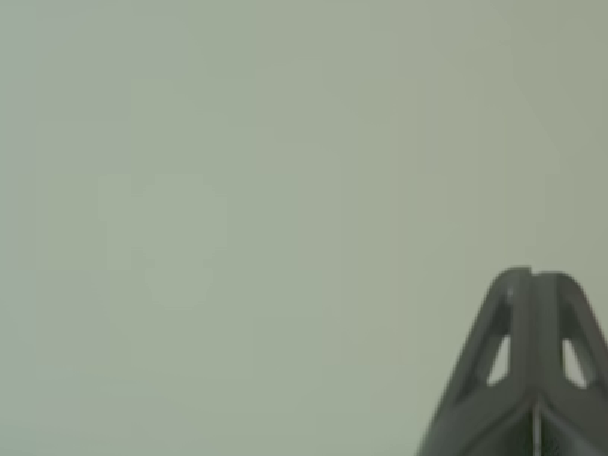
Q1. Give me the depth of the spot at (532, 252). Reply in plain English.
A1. Seen from the camera, the spot at (532, 252) lies at a depth of 0.840m.

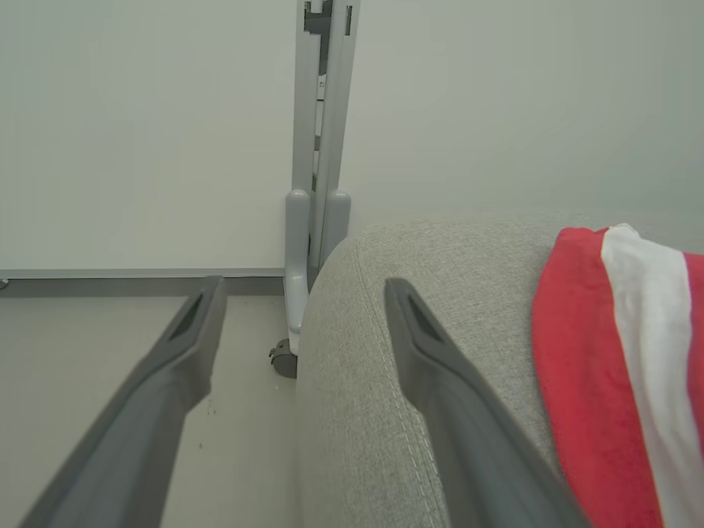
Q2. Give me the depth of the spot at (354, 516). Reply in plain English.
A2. Seen from the camera, the spot at (354, 516) lies at a depth of 0.209m.

